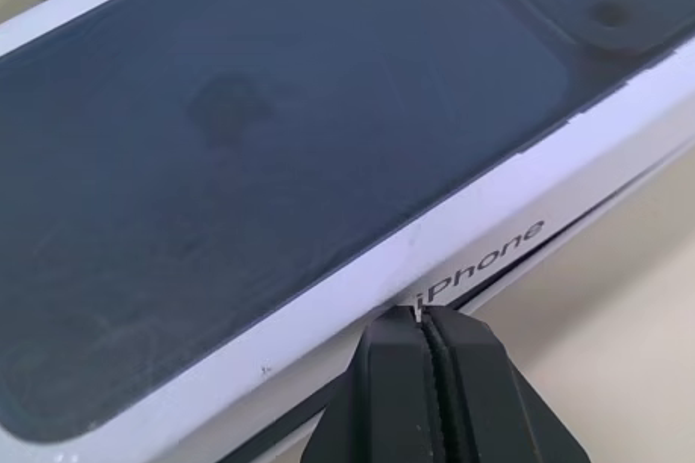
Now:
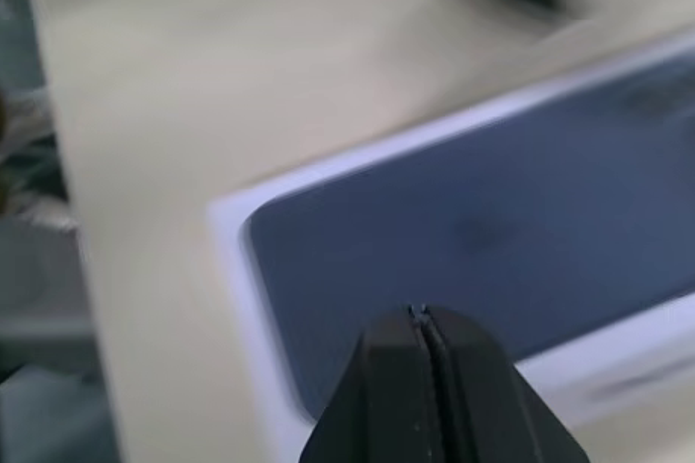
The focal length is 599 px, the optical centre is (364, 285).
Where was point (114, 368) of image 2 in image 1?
out of view
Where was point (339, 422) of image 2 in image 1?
on the gripper
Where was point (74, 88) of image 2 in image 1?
out of view
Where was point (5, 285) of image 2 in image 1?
out of view
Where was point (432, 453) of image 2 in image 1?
on the gripper
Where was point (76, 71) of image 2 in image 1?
out of view
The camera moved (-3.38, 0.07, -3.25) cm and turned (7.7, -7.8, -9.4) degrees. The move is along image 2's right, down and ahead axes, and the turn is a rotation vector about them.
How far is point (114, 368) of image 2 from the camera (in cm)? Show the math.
Same point in image 1: out of view, so can't triangulate
Depth by eye ≈ 16.4 cm
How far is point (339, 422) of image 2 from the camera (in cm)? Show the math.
Same point in image 1: it moves with the camera, so can't triangulate
Depth by eye ≈ 6.8 cm
